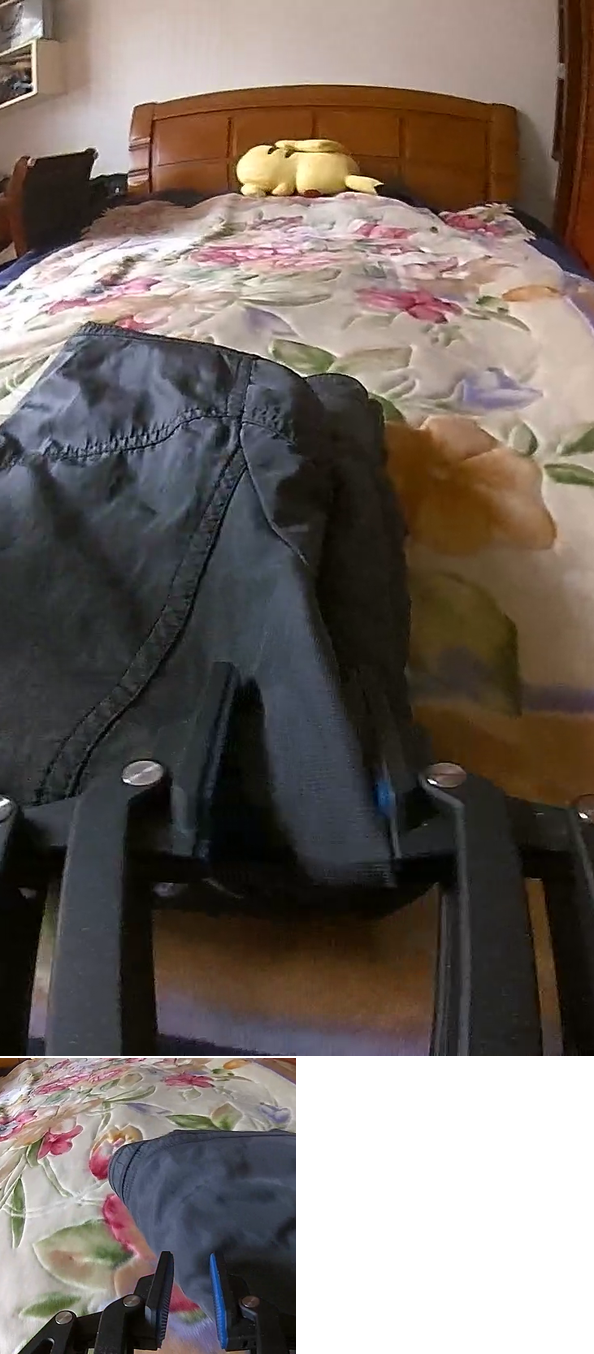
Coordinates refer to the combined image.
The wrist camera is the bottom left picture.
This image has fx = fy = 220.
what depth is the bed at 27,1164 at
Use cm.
Somewhere near 34.2 cm.
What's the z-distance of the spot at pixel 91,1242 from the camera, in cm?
Roughly 23.0 cm from the viewpoint.
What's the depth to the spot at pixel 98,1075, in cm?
It's 66.8 cm away.
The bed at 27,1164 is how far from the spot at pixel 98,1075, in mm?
The distance is about 494 mm.
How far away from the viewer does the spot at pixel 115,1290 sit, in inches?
7.6 in or so.
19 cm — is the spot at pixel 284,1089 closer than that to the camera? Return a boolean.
False
